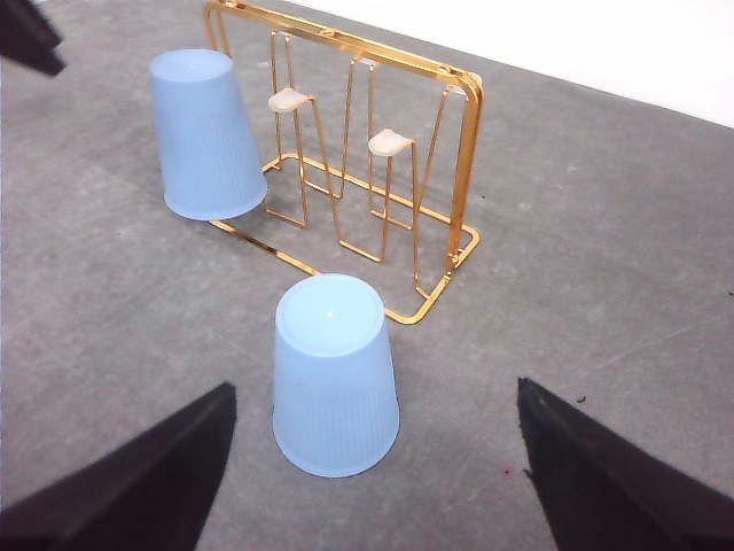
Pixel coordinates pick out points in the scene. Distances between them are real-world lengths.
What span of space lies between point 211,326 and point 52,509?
333mm

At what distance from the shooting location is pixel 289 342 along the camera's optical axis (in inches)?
10.23

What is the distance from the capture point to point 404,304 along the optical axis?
16.30 inches

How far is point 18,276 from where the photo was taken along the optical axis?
1.395 feet

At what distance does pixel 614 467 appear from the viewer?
0.278ft

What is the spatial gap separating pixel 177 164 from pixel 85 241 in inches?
5.31

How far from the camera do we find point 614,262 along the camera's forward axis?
0.454 metres

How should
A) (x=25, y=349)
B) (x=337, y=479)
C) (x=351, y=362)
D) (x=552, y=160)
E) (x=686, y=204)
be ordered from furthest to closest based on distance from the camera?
1. (x=552, y=160)
2. (x=686, y=204)
3. (x=25, y=349)
4. (x=337, y=479)
5. (x=351, y=362)

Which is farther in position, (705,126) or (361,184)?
(705,126)

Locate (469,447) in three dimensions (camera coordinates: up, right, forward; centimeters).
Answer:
(-11.1, 6.0, 33.4)

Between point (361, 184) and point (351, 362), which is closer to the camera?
point (351, 362)

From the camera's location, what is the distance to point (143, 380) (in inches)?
14.22

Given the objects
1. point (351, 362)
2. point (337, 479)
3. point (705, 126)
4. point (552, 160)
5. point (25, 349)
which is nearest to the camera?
point (351, 362)

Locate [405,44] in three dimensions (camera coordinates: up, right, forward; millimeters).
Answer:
(335, 42, 759)

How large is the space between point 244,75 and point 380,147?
0.443m

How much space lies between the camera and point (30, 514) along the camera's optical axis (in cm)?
7.1

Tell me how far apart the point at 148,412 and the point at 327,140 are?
0.349 m

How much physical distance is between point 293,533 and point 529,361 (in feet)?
0.653

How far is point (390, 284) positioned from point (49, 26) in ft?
0.934

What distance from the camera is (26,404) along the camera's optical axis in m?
0.346

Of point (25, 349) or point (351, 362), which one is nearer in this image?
point (351, 362)

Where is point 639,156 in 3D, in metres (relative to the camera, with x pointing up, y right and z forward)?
(0.128, 0.285, 0.567)

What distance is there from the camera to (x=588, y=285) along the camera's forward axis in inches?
17.10
